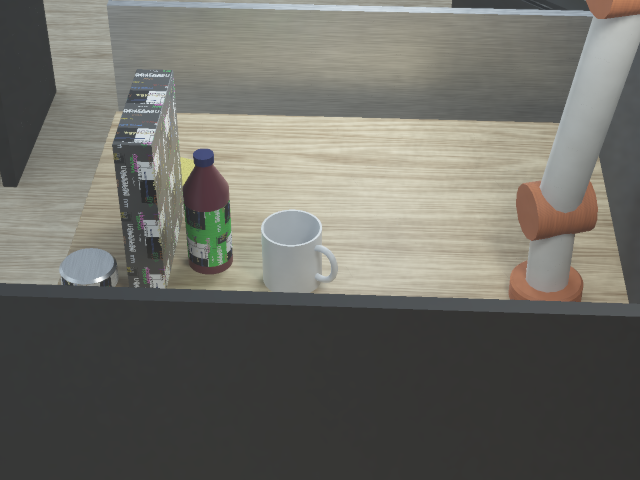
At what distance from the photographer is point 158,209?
1.852 meters

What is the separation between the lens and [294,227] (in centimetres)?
195.9

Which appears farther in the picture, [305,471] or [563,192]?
[563,192]

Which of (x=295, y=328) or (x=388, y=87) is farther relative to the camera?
(x=388, y=87)

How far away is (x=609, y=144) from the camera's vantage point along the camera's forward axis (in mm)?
2119

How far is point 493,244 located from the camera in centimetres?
202.7

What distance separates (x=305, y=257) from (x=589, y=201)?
0.412 metres

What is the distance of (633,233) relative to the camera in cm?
189.6

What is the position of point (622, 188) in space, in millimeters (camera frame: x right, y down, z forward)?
(463, -79, 1993)

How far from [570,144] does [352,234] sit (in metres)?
0.471

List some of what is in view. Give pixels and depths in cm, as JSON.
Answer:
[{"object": "mug", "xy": [294, 259], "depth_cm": 188.7}, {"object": "can", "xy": [89, 268], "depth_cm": 192.8}]

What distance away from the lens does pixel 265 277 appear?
1.939m

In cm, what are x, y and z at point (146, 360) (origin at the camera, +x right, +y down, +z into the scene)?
(-18.3, 12.7, 137.4)

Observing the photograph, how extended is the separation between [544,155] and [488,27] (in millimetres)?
249

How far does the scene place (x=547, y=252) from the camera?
1.838m

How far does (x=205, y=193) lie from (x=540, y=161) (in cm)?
63.2

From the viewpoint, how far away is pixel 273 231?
1.950m
